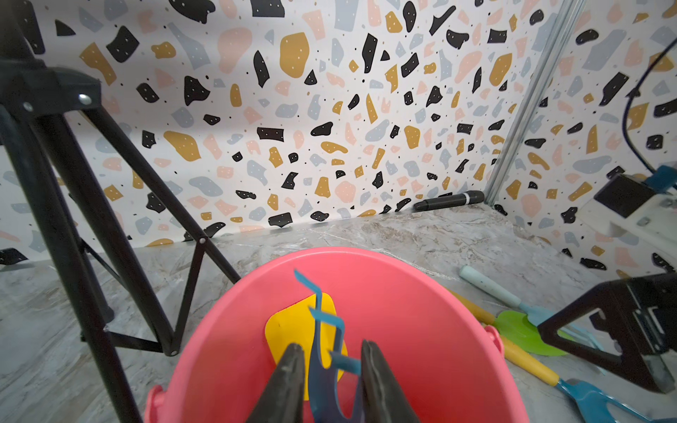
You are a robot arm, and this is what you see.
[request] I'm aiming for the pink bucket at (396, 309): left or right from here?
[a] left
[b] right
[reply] [b]
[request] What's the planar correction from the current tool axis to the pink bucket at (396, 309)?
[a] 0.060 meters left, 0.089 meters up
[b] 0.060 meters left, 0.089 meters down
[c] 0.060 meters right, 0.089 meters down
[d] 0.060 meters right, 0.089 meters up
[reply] [c]
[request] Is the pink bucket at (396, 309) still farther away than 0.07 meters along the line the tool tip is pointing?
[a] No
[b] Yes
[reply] [b]
